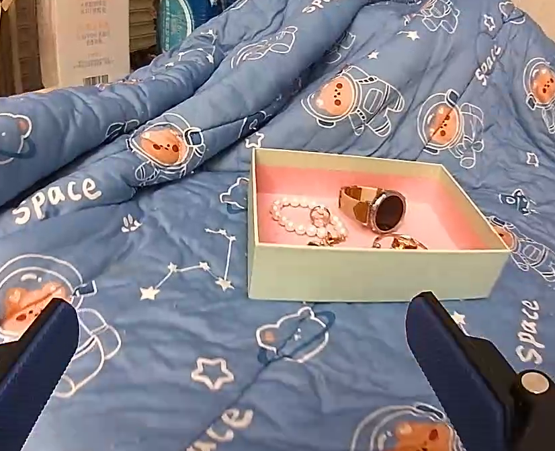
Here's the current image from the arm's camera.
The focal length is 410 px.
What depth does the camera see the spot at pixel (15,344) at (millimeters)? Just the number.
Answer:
80
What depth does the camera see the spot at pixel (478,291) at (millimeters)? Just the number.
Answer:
302
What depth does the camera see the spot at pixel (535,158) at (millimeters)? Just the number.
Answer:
495
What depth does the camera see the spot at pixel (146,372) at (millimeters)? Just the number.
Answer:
210
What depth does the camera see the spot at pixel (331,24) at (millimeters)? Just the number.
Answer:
457
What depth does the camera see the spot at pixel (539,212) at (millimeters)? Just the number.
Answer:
441
